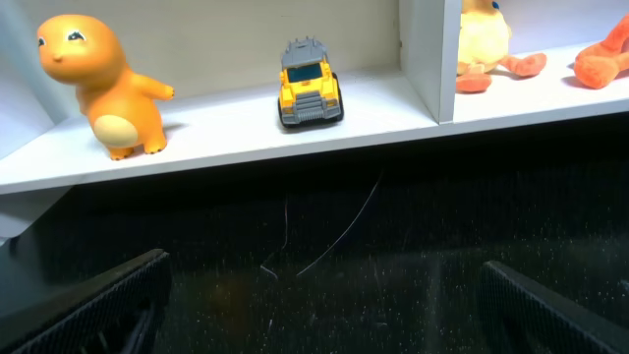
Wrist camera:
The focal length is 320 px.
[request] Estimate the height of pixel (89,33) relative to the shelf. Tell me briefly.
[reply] Pixel (89,33) is 12.1 cm above the shelf.
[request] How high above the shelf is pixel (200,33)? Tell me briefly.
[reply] Relative to the shelf, the height of pixel (200,33) is 8.2 cm.
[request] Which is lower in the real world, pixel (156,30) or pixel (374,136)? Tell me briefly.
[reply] The one that's lower is pixel (374,136).
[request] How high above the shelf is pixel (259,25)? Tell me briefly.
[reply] Pixel (259,25) is 7.7 cm above the shelf.
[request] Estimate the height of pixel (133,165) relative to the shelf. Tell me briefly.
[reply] Measured up from the shelf, pixel (133,165) is at 0.0 cm.
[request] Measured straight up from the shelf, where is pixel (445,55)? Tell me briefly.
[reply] Relative to the shelf, the height of pixel (445,55) is 5.6 cm.
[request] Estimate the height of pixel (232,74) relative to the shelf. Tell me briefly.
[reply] Pixel (232,74) is 2.1 cm above the shelf.
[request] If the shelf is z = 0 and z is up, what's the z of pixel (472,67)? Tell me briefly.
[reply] Relative to the shelf, the height of pixel (472,67) is 1.8 cm.
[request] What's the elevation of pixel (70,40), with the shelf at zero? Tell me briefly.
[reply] Relative to the shelf, the height of pixel (70,40) is 12.0 cm.
